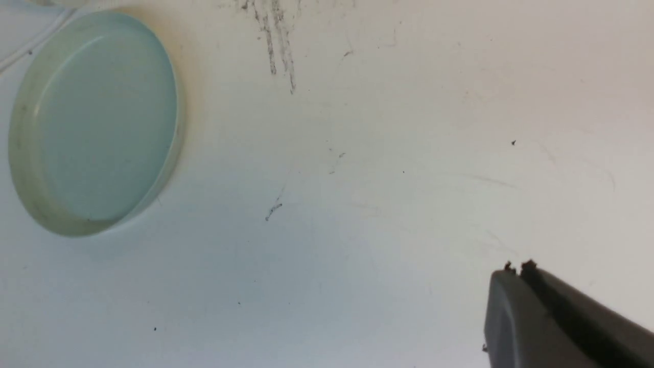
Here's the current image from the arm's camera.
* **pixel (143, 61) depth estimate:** 15 inches.
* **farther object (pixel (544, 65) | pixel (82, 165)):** Pixel (82, 165).
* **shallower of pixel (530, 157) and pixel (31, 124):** Pixel (530, 157).
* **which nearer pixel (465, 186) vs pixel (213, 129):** Pixel (465, 186).
